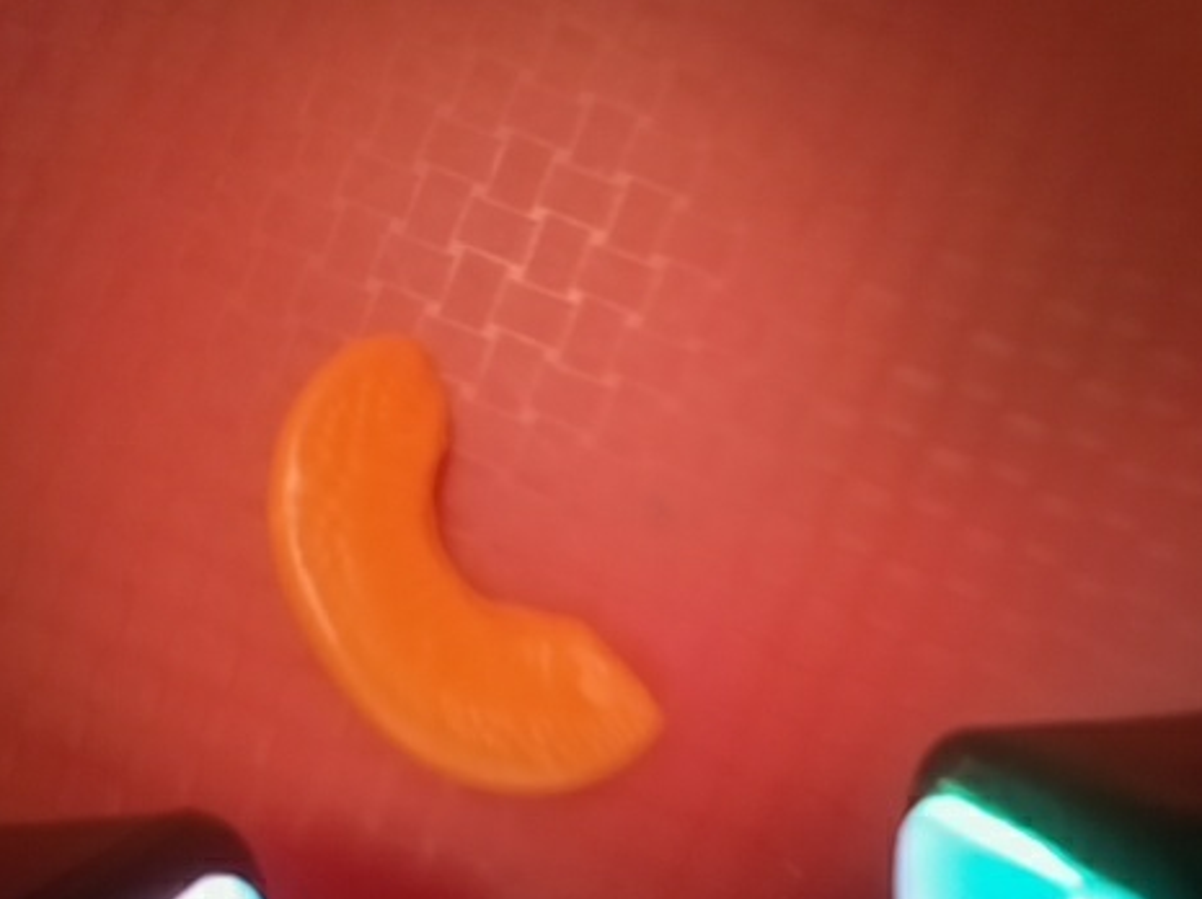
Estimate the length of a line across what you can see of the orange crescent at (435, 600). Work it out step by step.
Actual size ≈ 5.7 cm
Edge pixels: (300, 394), (561, 792)
Size in pixels = √((561 − 300)² + (792 − 394)²) = 476 px
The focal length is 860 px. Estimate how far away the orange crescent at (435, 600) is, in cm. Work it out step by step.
Distance = focal length × actual size / size in pixels = 860 × 5.7 / 476 = 10.3 cm
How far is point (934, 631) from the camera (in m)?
0.111
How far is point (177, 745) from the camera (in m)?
0.110
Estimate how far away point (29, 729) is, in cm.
11.0
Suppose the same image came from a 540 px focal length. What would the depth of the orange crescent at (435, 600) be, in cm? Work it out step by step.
Distance = focal length × actual size / size in pixels = 540 × 5.7 / 476 = 6.5 cm
